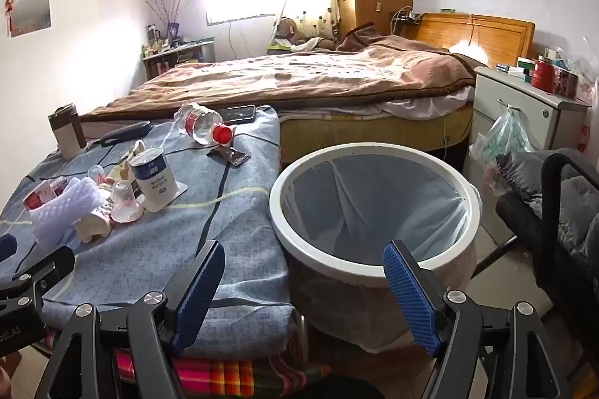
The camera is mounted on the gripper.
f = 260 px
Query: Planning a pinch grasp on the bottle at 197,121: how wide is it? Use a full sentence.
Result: The real-world width of the bottle at 197,121 is close to 0.06 m.
